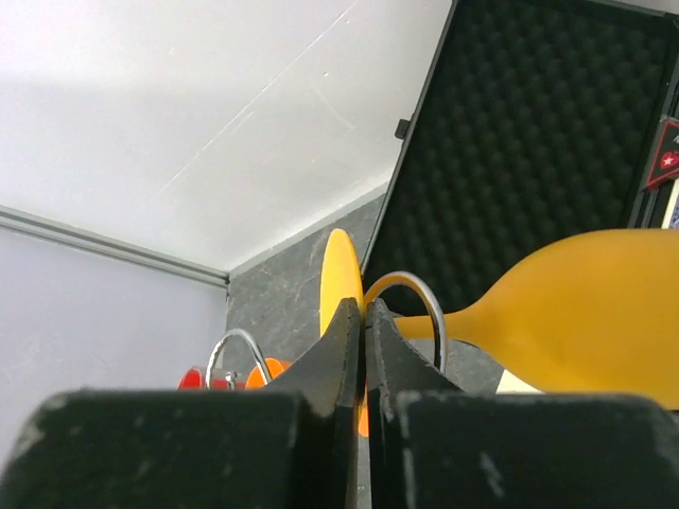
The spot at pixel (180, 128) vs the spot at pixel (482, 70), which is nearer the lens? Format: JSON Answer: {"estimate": "spot at pixel (482, 70)"}
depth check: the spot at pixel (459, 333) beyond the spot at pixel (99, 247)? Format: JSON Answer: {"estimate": false}
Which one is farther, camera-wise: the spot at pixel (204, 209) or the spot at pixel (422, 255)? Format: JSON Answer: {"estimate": "spot at pixel (204, 209)"}
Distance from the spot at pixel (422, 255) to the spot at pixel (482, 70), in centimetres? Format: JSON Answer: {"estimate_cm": 18.0}
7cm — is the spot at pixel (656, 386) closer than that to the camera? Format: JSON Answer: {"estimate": false}
